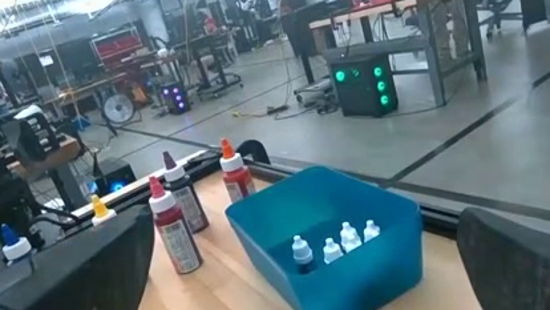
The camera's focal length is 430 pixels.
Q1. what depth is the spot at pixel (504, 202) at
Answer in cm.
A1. 179.7 cm.

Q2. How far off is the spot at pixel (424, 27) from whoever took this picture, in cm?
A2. 295.7 cm.

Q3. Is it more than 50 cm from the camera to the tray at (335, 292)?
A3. No.

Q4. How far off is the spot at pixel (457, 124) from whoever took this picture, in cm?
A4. 267.8 cm.

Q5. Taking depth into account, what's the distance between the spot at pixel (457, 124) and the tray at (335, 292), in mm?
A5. 2600 mm.

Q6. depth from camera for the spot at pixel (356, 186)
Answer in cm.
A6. 43.0 cm.

